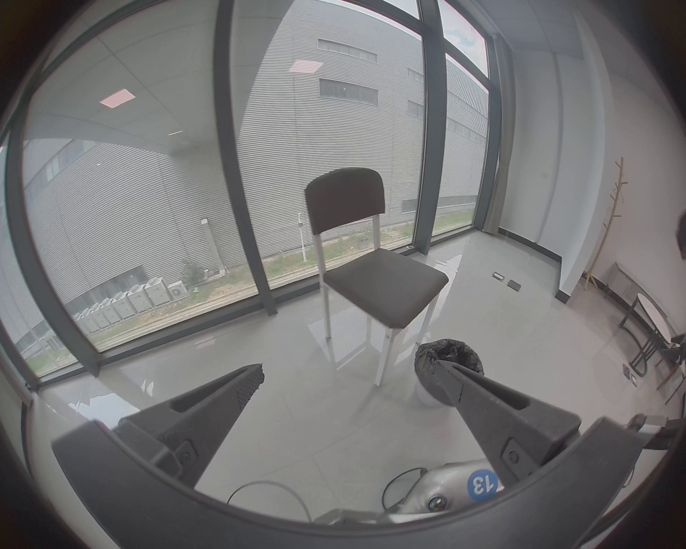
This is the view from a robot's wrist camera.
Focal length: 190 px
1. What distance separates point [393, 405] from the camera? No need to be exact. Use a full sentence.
Point [393, 405] is at a depth of 67 centimeters.
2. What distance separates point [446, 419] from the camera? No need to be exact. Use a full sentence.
Point [446, 419] is at a depth of 58 centimeters.
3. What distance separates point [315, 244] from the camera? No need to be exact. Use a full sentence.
Point [315, 244] is at a depth of 68 centimeters.
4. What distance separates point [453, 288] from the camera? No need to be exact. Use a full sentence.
Point [453, 288] is at a depth of 129 centimeters.
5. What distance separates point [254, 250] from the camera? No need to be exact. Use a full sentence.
Point [254, 250] is at a depth of 88 centimeters.
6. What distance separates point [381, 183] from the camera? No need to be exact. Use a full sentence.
Point [381, 183] is at a depth of 74 centimeters.
